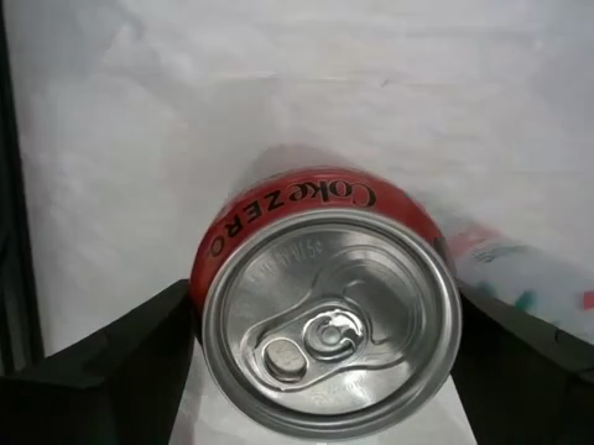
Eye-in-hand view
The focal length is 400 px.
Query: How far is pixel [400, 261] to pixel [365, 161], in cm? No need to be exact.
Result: 16 cm.
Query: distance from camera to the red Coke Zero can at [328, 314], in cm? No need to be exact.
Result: 8 cm.
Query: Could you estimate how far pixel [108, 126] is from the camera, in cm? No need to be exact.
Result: 21 cm.
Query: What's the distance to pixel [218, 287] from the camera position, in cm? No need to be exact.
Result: 8 cm.
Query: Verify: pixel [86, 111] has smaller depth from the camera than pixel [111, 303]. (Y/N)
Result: Y.
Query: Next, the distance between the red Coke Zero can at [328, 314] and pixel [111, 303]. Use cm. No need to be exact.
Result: 21 cm.
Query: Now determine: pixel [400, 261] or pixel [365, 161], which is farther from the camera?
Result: Pixel [365, 161].
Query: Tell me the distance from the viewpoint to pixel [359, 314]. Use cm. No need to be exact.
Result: 8 cm.
